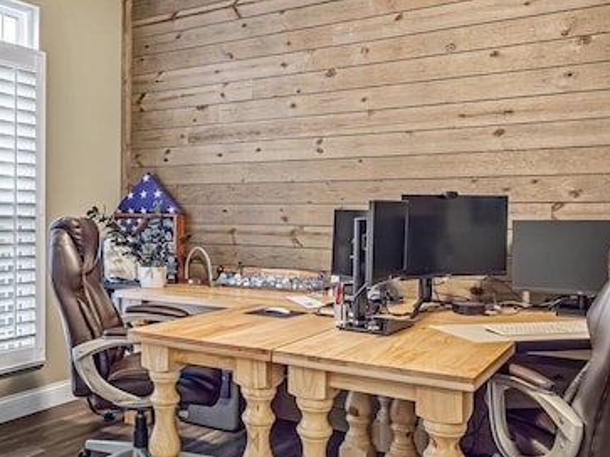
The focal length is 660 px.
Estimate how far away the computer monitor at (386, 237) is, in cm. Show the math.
Endpoints: (386, 200), (386, 281)
Actual size ≈ 32.9 cm
Apparent size = 281 − 200 = 81 px
Depth = focal length × actual size / apparent size = 660 × 32.9 / 81 = 268.1 cm
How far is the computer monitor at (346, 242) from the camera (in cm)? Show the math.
Endpoints: (349, 209), (345, 278)
Actual size ≈ 37.0 cm
Apparent size = √((349 − 345)² + (278 − 209)²) = 69 px
Depth = focal length × actual size / apparent size = 660 × 37.0 / 69 = 353.9 cm
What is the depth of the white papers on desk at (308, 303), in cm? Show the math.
Endpoints: (289, 296), (322, 307)
Actual size ≈ 17.7 cm
Apparent size = √((322 − 289)² + (307 − 296)²) = 35 px
Depth = focal length × actual size / apparent size = 660 × 17.7 / 35 = 333.8 cm
